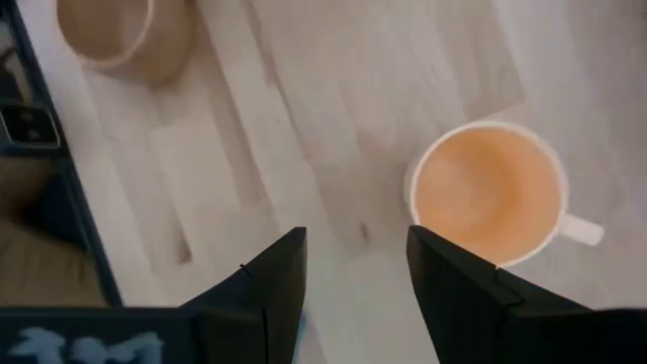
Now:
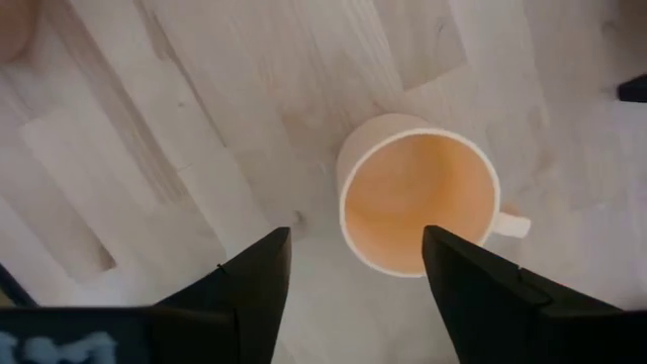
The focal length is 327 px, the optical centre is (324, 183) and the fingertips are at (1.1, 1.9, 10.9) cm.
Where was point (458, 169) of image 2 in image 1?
[524, 173]
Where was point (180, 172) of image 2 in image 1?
[264, 176]
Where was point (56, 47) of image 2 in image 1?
[197, 80]
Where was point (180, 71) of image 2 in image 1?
[281, 95]
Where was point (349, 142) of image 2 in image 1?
[414, 159]
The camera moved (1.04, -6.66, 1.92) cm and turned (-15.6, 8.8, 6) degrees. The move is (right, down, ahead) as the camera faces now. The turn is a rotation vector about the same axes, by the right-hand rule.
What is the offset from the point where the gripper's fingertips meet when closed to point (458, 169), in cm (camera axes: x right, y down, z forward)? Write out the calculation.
Match in image 1: (524, 173)
Lens distortion: small
Without the rotation = (524, 173) rotated by (15.6, -8.8, -6) degrees = (462, 67)
Disparity in y = 67 - 169 = -102 px
Pixels from centre = 67 - 183 = -116 px
Depth = (focal length * move down - pixels from centre * move ahead) / disparity = (327 * (-6.66) - (-116) * 1.92) / (-102) = (-2177.82 - (-222.72)) / (-102) = -1955.1 / (-102) = 19.2 cm
Right of the camera = (x - centre x) * depth / focal length = (458 - 324) * 19.2 / 327 = 7.9 cm
Down from the camera = (y - centre y) * depth / focal length = (169 - 183) * 19.2 / 327 = -0.8 cm
Offset = (right, down, depth) - fingertips = (7.9, -0.8, 19.2) - (1.1, 1.9, 10.9) = (6.8, -2.7, 8.3) cm
Between the fingers? no
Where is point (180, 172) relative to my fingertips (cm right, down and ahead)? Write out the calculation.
Match in image 1: (264, 176)
Lens distortion: small
Without the rotation = (264, 176) rotated by (15.6, -8.8, -6) degrees = (201, 92)
Disparity in y = 92 - 172 = -80 px
Pixels from centre = 92 - 183 = -91 px
Depth = (focal length * move down - pixels from centre * move ahead) / disparity = (327 * (-6.66) - (-91) * 1.92) / (-80) = (-2177.82 - (-174.72)) / (-80) = -2003.1 / (-80) = 25.0 cm
Right of the camera = (x - centre x) * depth / focal length = (180 - 324) * 25.0 / 327 = -11.0 cm
Down from the camera = (y - centre y) * depth / focal length = (172 - 183) * 25.0 / 327 = -0.8 cm
Offset = (right, down, depth) - fingertips = (-11.0, -0.8, 25.0) - (1.1, 1.9, 10.9) = (-12.1, -2.7, 14.1) cm
Between the fingers? no
